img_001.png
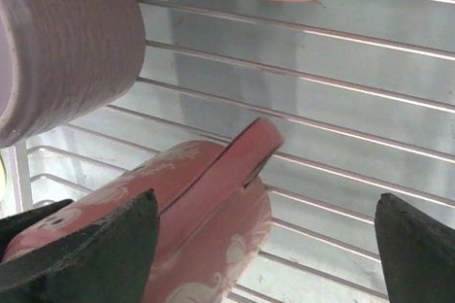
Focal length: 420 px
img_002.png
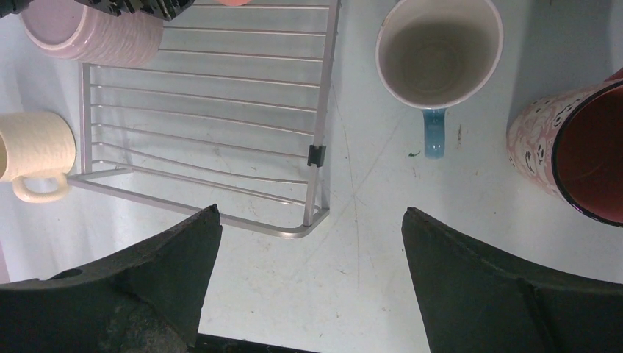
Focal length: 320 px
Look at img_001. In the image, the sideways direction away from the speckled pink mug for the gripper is right.
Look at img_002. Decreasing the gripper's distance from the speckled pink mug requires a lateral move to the right.
